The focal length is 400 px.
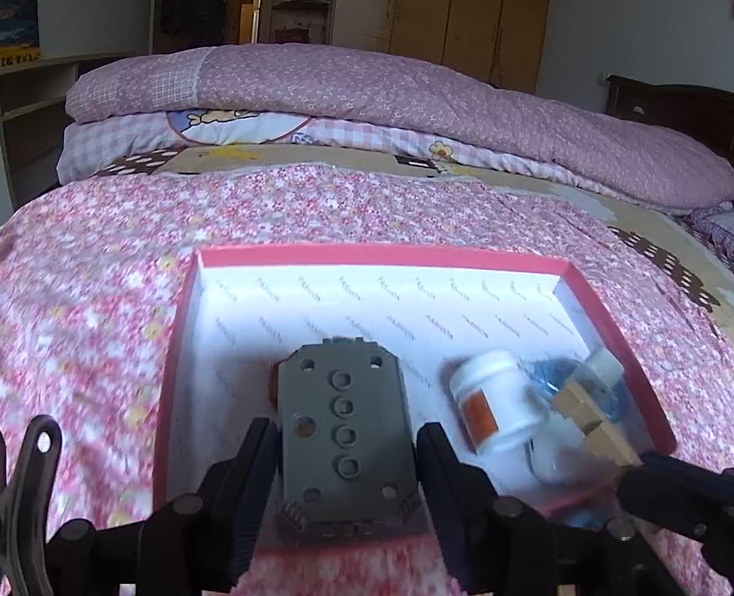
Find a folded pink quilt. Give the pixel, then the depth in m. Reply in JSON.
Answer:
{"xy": [392, 102], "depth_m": 0.687}

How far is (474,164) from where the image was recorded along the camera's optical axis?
0.776 metres

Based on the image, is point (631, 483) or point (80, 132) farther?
point (80, 132)

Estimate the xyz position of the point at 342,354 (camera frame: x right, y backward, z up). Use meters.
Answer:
(-0.009, -0.135, -0.019)

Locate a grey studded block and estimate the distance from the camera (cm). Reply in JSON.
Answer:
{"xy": [344, 436], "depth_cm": 11.5}

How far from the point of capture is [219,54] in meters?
0.639

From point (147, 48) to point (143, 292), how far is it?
3.392 m

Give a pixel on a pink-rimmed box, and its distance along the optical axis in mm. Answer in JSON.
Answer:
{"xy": [591, 291], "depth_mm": 268}

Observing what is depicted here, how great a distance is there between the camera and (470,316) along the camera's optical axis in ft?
0.879

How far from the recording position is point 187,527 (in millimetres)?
64

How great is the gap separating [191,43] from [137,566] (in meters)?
3.401

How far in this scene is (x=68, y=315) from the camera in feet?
0.630

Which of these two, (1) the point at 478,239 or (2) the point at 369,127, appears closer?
(1) the point at 478,239

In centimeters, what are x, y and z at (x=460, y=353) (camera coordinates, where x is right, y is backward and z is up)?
(5.9, -24.0, -3.4)

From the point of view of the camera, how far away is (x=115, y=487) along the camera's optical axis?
0.139m

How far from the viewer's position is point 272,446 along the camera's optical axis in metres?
0.110

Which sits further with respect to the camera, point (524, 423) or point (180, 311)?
point (180, 311)

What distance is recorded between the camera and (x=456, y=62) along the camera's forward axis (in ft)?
8.293

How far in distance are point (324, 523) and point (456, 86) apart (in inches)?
33.72

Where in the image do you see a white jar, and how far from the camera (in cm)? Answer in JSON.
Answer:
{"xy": [495, 397], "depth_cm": 17.6}

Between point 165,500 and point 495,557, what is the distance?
12.5 centimetres
